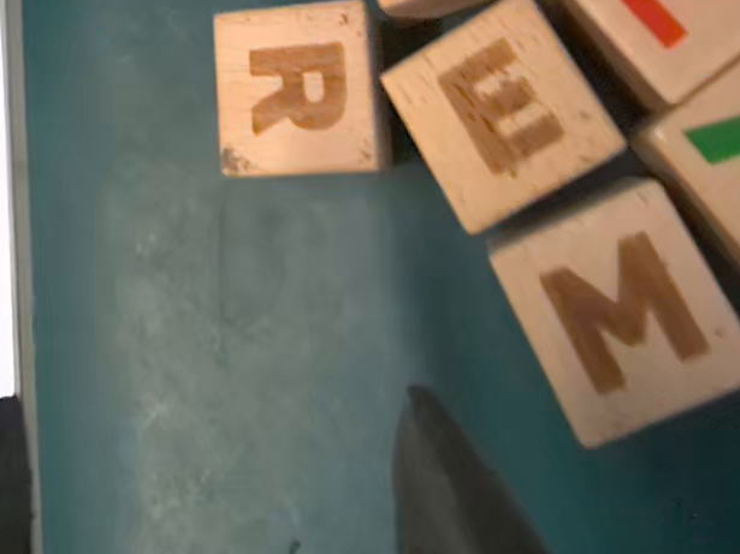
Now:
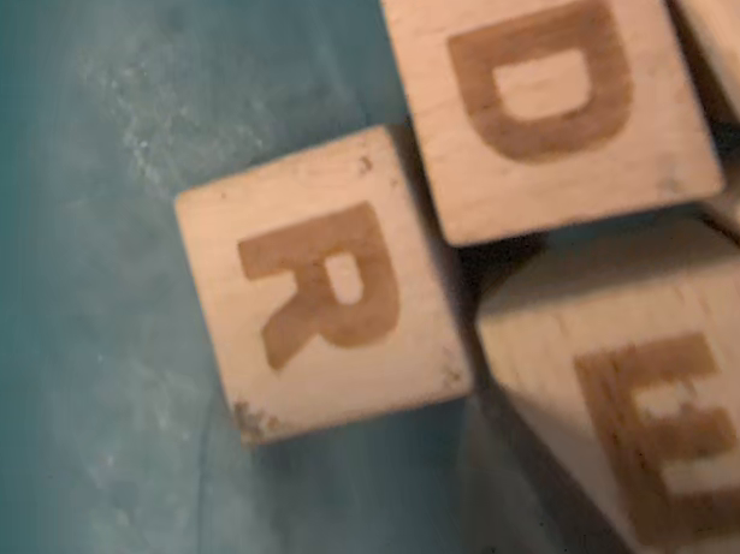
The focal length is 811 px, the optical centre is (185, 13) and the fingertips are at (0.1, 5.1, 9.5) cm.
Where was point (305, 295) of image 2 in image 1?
[286, 91]
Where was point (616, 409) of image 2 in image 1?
[466, 98]
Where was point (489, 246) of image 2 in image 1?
[404, 26]
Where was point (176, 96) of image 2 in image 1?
out of view
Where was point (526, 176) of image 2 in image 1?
out of view
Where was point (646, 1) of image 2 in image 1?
out of view
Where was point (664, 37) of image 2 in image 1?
out of view
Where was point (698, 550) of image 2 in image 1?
[528, 163]
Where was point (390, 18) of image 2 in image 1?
out of view
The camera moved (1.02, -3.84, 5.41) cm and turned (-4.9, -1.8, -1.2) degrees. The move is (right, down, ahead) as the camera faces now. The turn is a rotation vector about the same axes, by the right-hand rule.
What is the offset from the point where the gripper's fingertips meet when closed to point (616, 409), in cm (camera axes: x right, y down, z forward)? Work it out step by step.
In image 1: (466, 98)
Lens distortion: small
With the camera's turn undone = (466, 98) rotated by (4.9, 1.8, 1.2) degrees = (492, 35)
Shift in y = 35 − 409 = -374 px
Pixels from centre = 35 − 13 = 22 px
Depth = (focal length × move down − pixels from centre × move ahead) ÷ shift = (811 × (-3.84) − 22 × 5.41) ÷ (-374) = (-3114.24 − 119.02) ÷ (-374) = -3233.26 ÷ (-374) = 8.6 cm
Right of the camera ≈ 4.6 cm
Down from the camera ≈ 4.0 cm
From the fingertips = (right, down, depth) − fingertips = (4.6, 4.0, 8.6) − (0.1, 5.1, 9.5) = (4.5, -1.1, -0.9) cm
Would closing now pinch that exact spot? maybe
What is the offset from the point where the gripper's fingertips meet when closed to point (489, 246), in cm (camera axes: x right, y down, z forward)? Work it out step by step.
In image 1: (404, 26)
Lens distortion: small
With the camera's turn undone = (404, 26) rotated by (4.9, 1.8, 1.2) degrees = (432, -39)
Shift in y = -39 − 246 = -285 px
Pixels from centre = -39 − 13 = -52 px
Depth = (focal length × move down − pixels from centre × move ahead) ÷ shift = (811 × (-3.84) − (-52) × 5.41) ÷ (-285) = (-3114.24 − (-281.32)) ÷ (-285) = -2832.92 ÷ (-285) = 9.9 cm
Right of the camera ≈ 3.7 cm
Down from the camera ≈ 2.7 cm
From the fingertips = (right, down, depth) − fingertips = (3.7, 2.7, 9.9) − (0.1, 5.1, 9.5) = (3.6, -2.4, 0.4) cm
Would closing now pinch that exact spot? no
